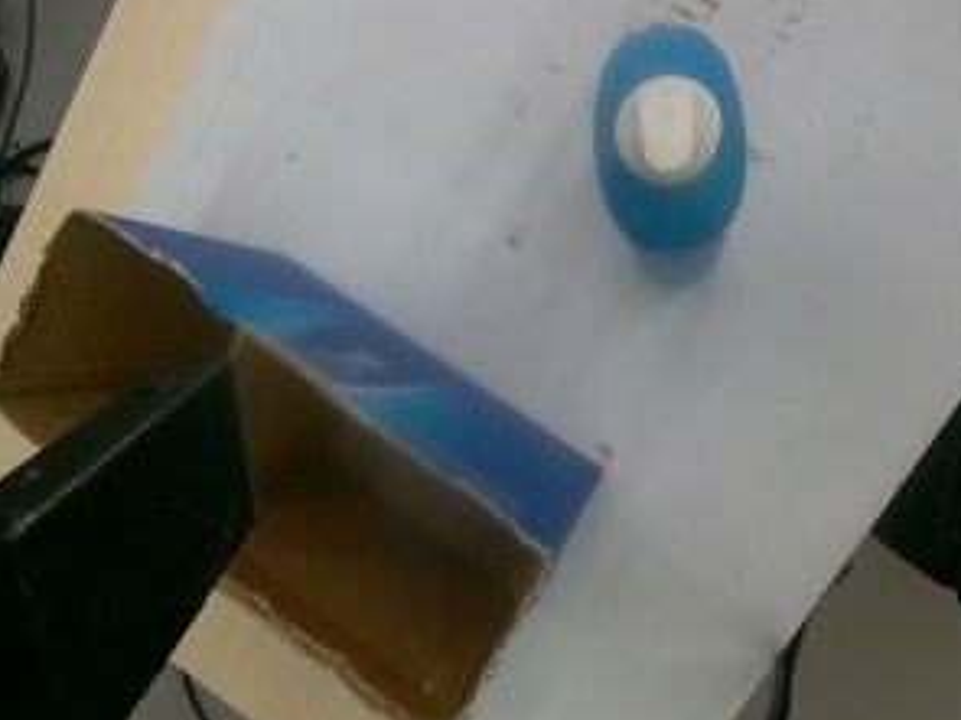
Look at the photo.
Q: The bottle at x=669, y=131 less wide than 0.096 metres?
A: Yep.
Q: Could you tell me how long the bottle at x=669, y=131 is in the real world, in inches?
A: 3.1
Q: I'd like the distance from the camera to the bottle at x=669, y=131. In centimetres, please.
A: 21.1
